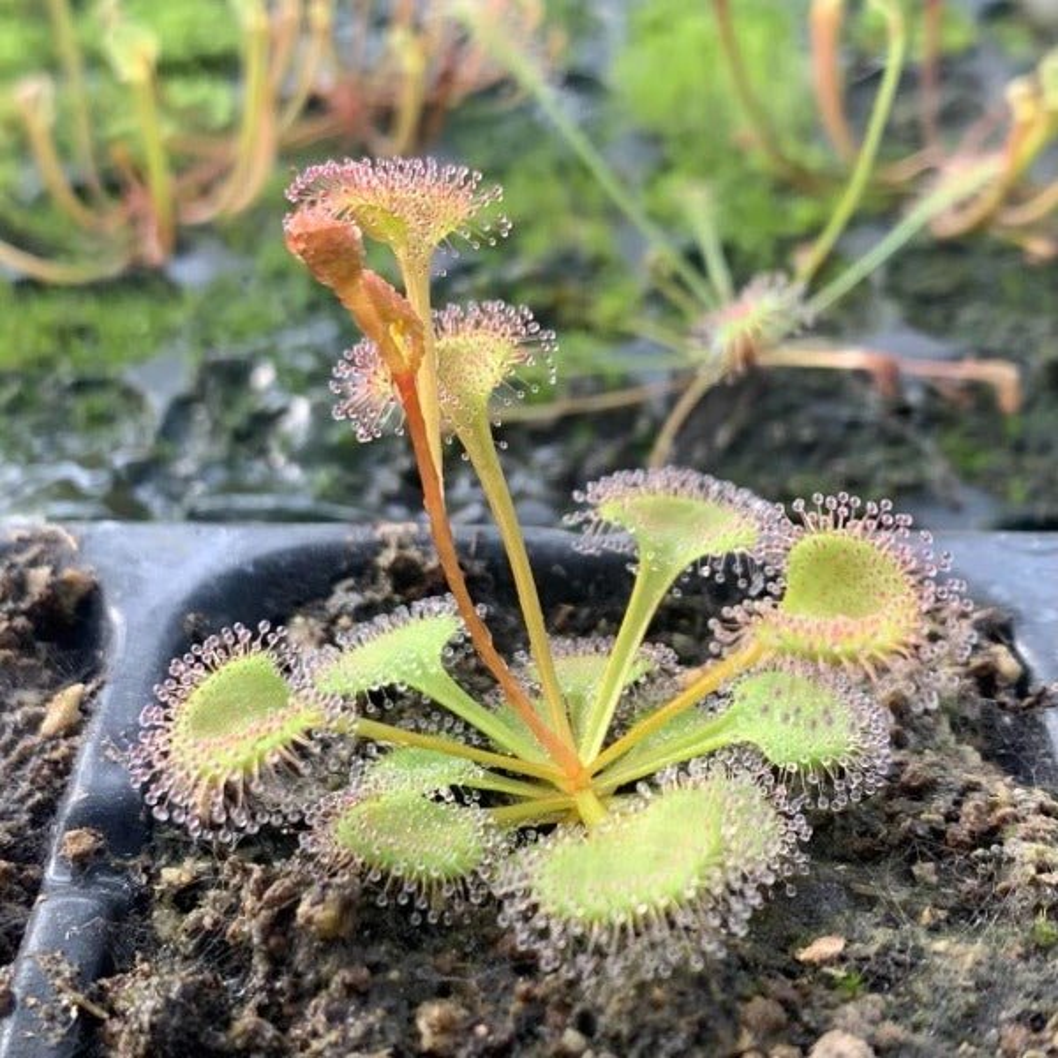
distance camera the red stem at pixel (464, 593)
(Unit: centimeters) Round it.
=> Depth: 12 centimeters.
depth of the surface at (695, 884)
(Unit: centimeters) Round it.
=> About 11 centimeters.
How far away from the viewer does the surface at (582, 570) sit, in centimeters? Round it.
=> 15 centimeters.
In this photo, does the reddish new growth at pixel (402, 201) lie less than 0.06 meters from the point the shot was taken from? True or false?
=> false
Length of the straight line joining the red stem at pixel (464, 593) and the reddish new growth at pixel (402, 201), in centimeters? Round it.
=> That's roughly 2 centimeters.
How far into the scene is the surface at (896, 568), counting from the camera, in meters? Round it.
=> Estimated at 0.12 meters.
